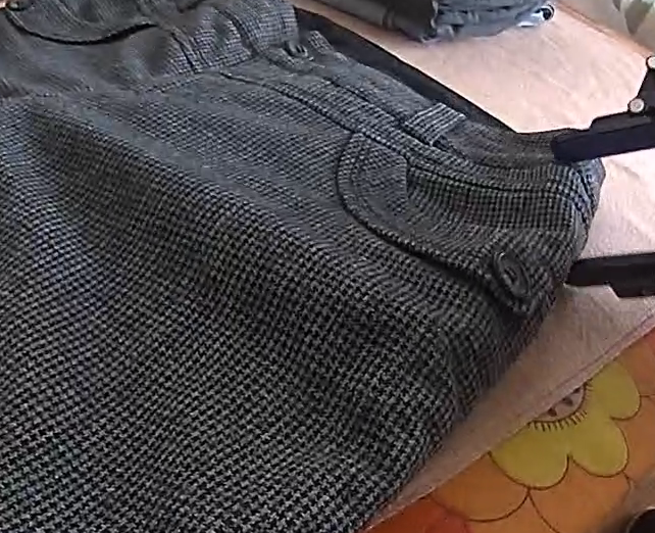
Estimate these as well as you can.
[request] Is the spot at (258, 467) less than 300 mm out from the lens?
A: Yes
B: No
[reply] A
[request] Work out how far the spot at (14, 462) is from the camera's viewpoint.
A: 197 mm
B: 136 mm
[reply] B
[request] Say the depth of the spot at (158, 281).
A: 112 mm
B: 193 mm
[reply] B
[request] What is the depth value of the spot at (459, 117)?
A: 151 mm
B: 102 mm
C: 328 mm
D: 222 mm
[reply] C
